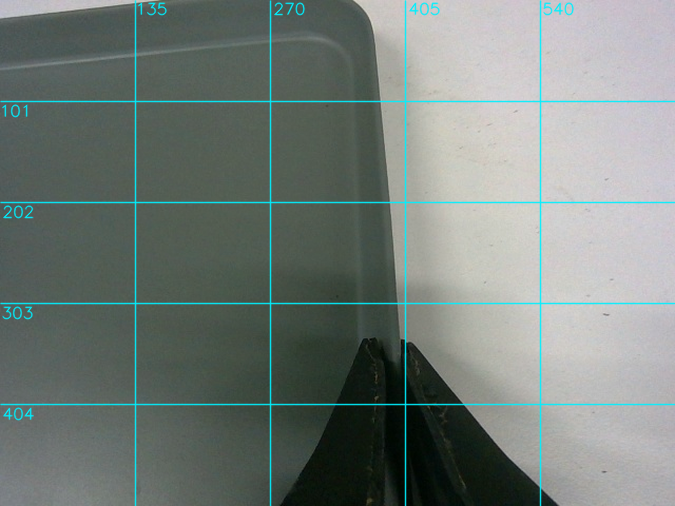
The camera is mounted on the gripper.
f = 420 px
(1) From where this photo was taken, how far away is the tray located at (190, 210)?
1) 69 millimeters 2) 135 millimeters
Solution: 2) 135 millimeters
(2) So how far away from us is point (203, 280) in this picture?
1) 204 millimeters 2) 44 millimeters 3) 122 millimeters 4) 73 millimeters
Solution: 3) 122 millimeters
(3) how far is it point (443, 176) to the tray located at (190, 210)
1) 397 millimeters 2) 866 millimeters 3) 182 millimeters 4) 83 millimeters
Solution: 4) 83 millimeters
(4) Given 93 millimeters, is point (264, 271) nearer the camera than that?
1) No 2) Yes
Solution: 1) No
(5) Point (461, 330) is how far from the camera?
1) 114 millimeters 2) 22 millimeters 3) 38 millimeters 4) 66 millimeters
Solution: 1) 114 millimeters
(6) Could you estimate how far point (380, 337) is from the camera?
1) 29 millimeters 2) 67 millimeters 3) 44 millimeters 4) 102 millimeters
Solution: 4) 102 millimeters
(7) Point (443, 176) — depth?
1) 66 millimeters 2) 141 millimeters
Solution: 2) 141 millimeters
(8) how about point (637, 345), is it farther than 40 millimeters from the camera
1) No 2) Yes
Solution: 2) Yes
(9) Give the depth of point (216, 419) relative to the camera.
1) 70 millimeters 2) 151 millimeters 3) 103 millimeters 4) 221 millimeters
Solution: 3) 103 millimeters
